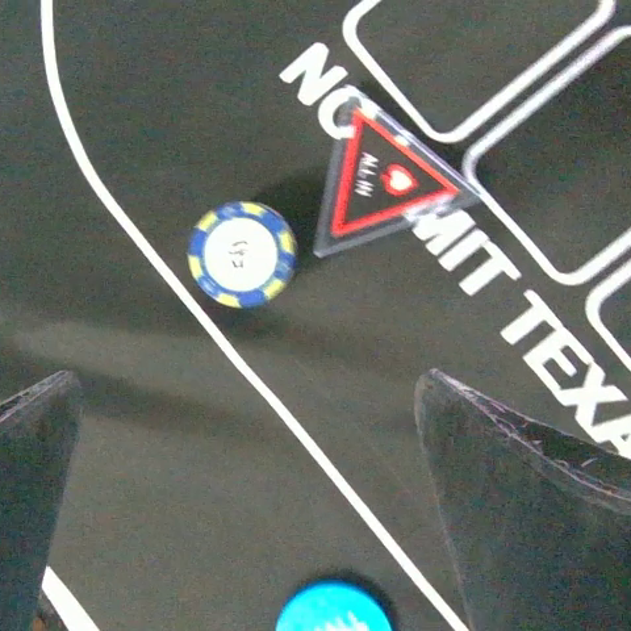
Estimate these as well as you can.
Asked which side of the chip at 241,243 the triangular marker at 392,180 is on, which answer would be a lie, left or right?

Left.

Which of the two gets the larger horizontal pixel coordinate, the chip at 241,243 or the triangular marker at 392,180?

The triangular marker.

